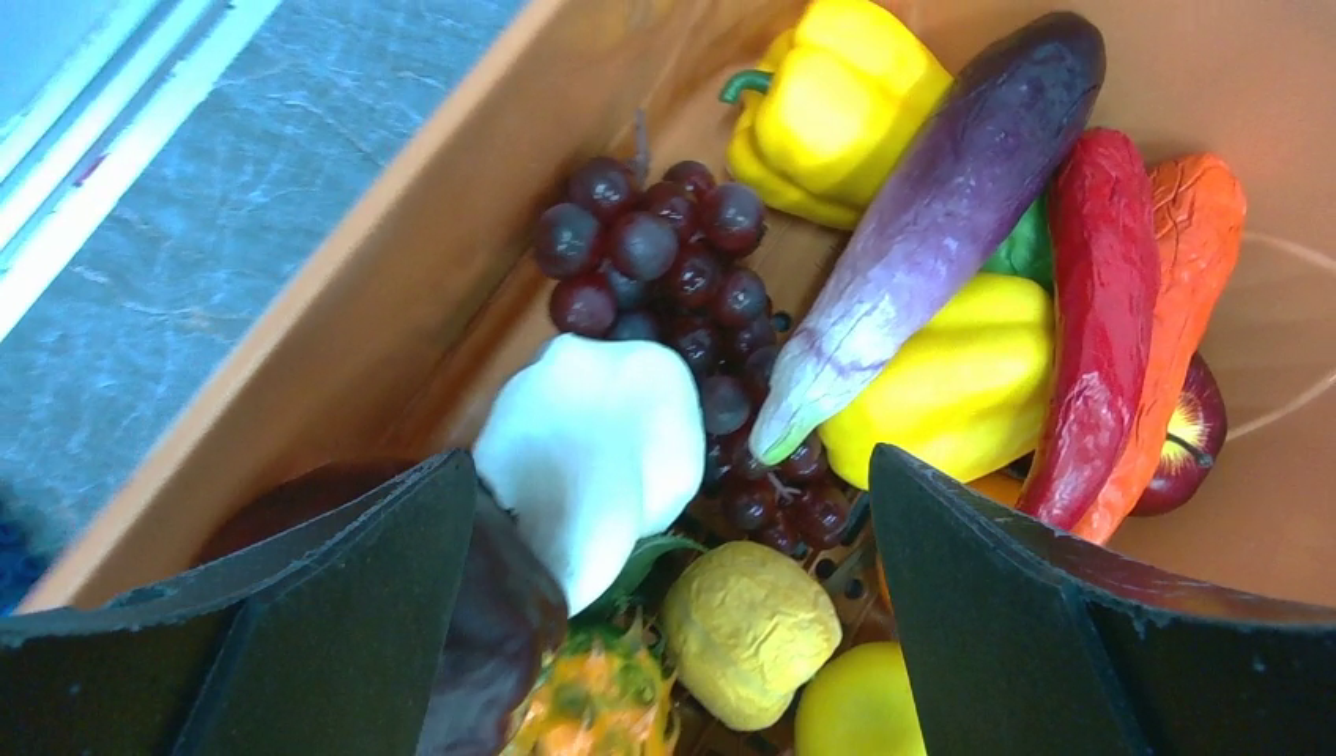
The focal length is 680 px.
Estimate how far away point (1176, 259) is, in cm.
21.7
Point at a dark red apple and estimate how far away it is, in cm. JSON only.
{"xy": [1199, 424], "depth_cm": 23.4}
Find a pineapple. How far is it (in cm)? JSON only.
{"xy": [596, 709], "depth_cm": 19.3}
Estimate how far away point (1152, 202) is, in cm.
21.8
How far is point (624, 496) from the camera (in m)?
0.198
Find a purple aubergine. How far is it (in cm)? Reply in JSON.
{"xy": [994, 140], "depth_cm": 20.4}
